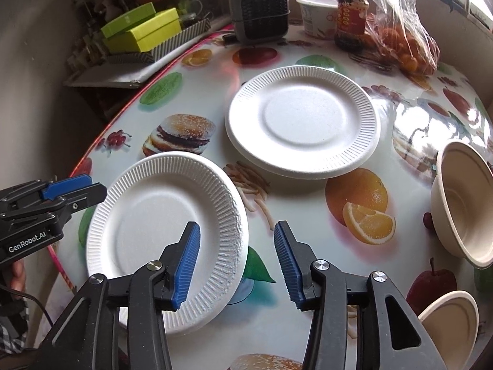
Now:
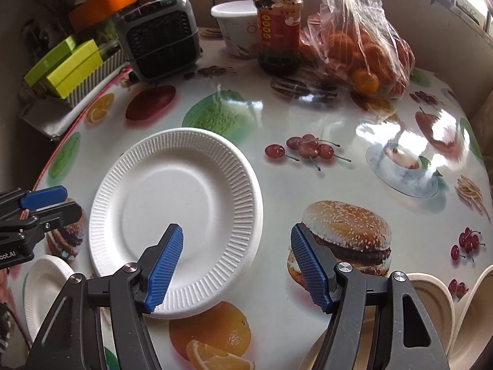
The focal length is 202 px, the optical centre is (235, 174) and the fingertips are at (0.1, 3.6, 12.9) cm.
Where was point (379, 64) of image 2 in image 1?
[417, 50]
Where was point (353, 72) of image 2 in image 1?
[401, 54]
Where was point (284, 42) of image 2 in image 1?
[357, 29]
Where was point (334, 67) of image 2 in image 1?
[389, 50]
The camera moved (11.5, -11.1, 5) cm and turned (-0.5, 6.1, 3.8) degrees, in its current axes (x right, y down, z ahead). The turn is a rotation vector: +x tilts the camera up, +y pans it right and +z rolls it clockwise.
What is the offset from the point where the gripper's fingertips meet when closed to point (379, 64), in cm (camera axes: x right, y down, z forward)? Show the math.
Match in image 1: (417, 50)
Lens distortion: too large to triangulate
Depth by eye ≈ 18.6 cm
Right of the camera ≈ 19.0 cm
Down from the camera ≈ -14.5 cm
From the fingertips = (right, down, depth) − fingertips = (19.0, -14.5, 18.6) − (0.1, 3.6, 12.9) = (18.9, -18.1, 5.7) cm
Would the fingertips close on that exact spot? no
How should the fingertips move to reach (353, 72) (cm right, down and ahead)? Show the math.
Match in image 1: (401, 54)
Lens distortion: too large to triangulate
Depth by eye ≈ 21.1 cm
Right of the camera ≈ 15.7 cm
Down from the camera ≈ -13.6 cm
From the fingertips = (right, down, depth) − fingertips = (15.7, -13.6, 21.1) − (0.1, 3.6, 12.9) = (15.6, -17.2, 8.2) cm
Would the fingertips close on that exact spot? no
